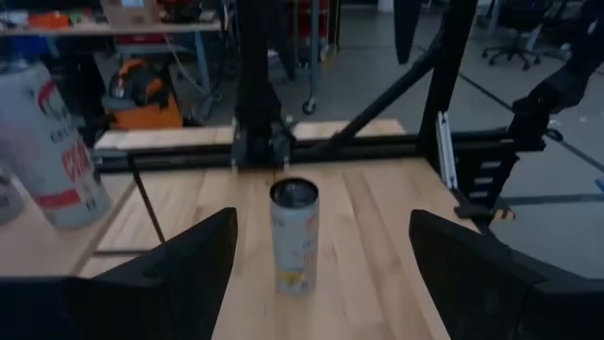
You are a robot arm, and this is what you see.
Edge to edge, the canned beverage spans 2.0 inches.
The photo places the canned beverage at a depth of 13.2 inches.
